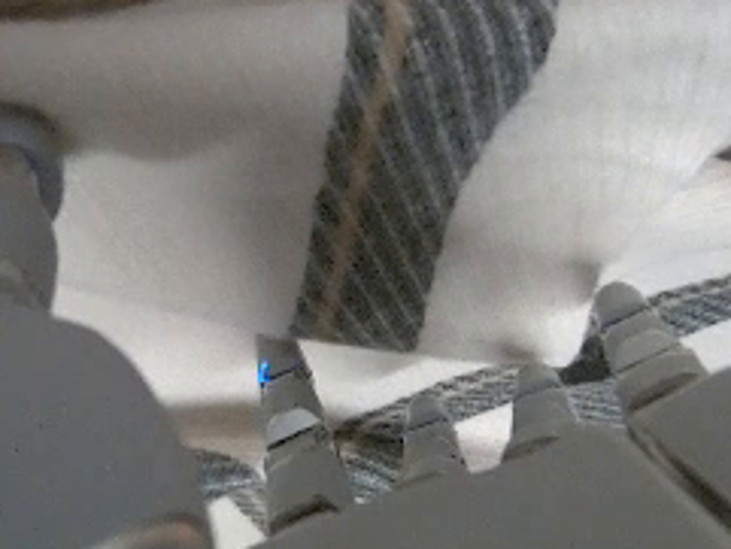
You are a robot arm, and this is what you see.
In the comparison between the point at 480,40 and the point at 529,216, the closer to the camera is the point at 480,40.
In the comparison between the point at 338,65 and the point at 611,177, the closer to the camera is the point at 338,65.
The depth of the point at 462,104 is six inches.
The straight-line distance between the point at 611,177 and the point at 480,40 is two inches.
